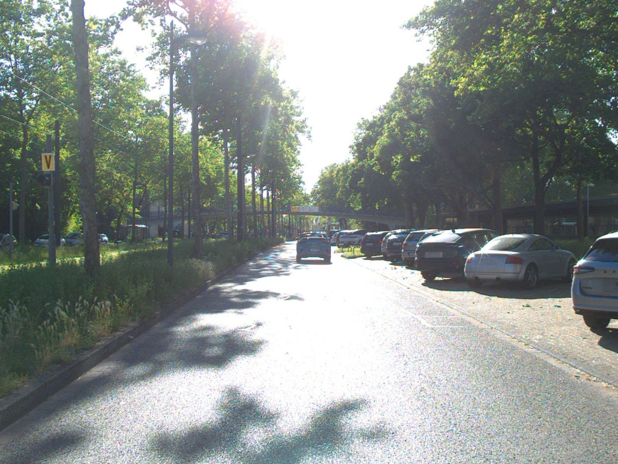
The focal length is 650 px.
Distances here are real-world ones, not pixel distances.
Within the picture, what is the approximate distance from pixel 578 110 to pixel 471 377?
2712 cm

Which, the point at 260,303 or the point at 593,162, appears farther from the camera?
the point at 593,162

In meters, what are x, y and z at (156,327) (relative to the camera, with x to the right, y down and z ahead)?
(-2.45, 1.46, 10.51)

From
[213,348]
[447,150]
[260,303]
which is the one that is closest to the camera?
[213,348]

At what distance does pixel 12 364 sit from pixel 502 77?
20323 millimetres

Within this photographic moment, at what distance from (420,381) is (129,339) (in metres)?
4.09

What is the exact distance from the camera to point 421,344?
30.0ft

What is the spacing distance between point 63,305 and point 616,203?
50723 mm

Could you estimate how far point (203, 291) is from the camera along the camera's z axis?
1623cm

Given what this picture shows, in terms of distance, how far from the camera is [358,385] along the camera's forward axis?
21.8 feet

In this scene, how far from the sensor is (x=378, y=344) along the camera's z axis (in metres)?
9.17

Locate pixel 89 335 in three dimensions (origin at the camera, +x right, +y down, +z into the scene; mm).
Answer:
(-2681, 1202, 7989)

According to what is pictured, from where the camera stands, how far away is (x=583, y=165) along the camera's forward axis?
3728 cm

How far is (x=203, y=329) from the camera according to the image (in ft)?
34.3

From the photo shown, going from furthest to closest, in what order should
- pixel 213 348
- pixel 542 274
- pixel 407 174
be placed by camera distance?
pixel 407 174 > pixel 542 274 > pixel 213 348

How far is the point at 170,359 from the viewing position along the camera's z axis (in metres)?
7.98

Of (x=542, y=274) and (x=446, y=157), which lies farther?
(x=446, y=157)

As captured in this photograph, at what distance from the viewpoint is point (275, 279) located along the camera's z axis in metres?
21.4

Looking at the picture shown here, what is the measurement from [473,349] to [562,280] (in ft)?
27.9

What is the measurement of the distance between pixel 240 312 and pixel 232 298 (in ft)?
9.37

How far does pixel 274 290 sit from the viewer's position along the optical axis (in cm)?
1733

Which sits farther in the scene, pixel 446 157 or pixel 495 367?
pixel 446 157

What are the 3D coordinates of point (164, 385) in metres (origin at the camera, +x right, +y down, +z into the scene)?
(-1.48, 1.49, 6.70)
